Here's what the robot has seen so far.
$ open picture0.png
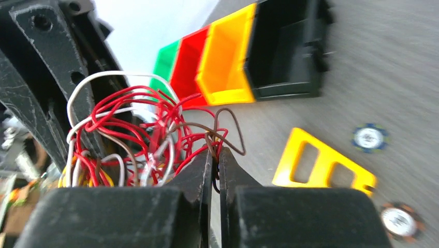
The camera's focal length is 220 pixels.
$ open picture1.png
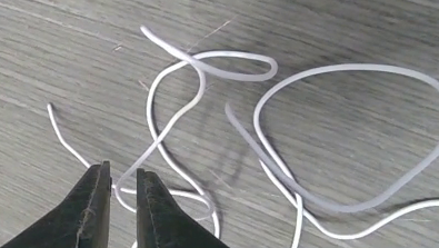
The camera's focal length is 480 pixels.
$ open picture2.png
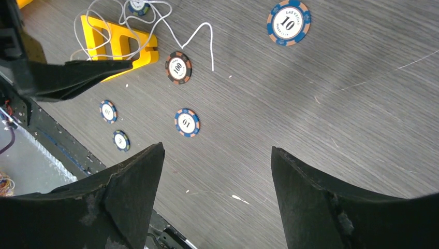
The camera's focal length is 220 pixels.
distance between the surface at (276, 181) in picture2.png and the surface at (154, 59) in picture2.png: 0.227 m
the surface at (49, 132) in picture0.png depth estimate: 0.135 m
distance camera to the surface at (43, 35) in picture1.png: 0.190 m
